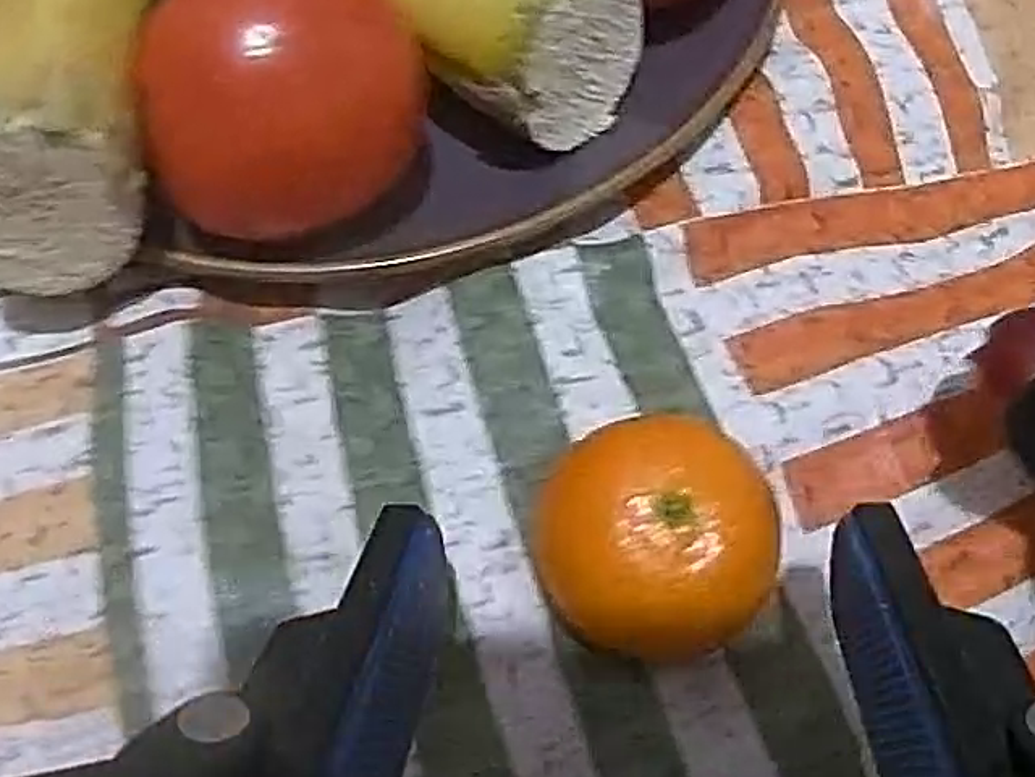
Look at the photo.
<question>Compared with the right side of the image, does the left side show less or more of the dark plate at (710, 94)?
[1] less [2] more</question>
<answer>[1]</answer>
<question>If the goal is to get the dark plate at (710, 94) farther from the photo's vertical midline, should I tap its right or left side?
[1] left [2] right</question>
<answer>[1]</answer>
